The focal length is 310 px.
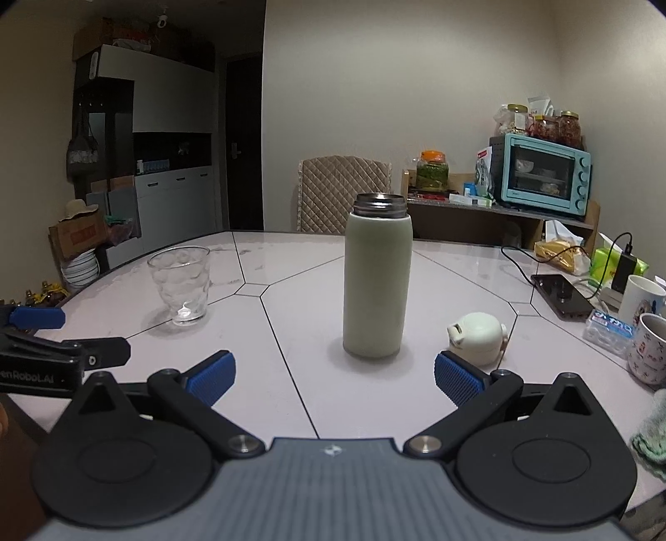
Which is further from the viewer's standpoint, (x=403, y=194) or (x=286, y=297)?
(x=403, y=194)

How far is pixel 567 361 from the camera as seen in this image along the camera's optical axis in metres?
0.285

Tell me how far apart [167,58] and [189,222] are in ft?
5.200

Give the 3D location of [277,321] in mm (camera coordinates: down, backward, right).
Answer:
(56, -391, -71)

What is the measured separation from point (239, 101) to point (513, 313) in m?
3.282

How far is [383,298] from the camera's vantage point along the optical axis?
0.290 m

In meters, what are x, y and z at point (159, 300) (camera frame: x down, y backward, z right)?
(0.037, -0.433, -0.272)

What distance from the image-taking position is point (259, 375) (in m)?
0.291

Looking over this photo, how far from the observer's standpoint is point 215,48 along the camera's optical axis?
7.998 ft

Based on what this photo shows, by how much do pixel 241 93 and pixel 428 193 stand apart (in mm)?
2587

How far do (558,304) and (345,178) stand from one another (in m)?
1.096

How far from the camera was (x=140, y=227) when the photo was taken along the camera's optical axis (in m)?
2.079

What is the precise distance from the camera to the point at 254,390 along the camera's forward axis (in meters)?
0.269

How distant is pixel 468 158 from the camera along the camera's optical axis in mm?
1306

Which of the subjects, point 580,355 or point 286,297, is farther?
point 286,297

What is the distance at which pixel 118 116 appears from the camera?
69.06 inches

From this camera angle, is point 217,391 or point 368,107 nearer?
point 217,391

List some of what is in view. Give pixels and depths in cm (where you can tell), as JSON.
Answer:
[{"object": "black phone", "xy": [562, 295], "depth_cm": 42.3}, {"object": "teal oven", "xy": [543, 174], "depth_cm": 103.2}, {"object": "white table", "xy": [291, 395], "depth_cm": 26.7}, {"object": "quilted chair", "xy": [343, 195], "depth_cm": 135.5}, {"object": "pale green bottle", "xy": [376, 279], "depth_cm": 28.4}, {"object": "small packet", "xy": [610, 331]}]
